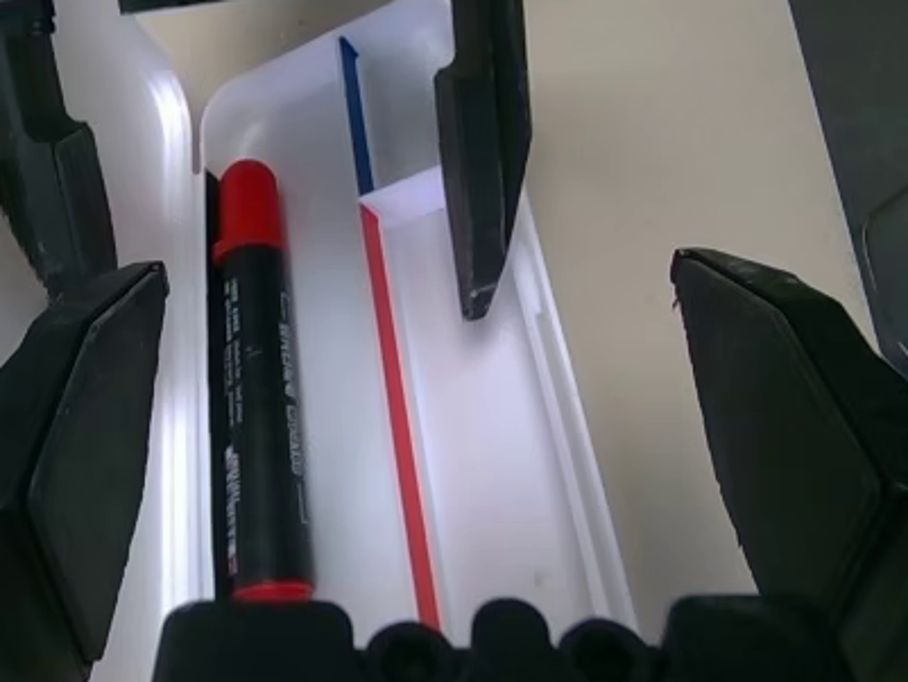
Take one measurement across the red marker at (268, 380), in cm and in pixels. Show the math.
Real size ≈ 1.8 cm
Endpoints: (225, 383), (295, 379)
Apparent size = √((295 - 225)² + (383 - 379)²) = 70 px
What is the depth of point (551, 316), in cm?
21.4
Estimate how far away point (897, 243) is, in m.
0.389
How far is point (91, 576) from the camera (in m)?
0.090
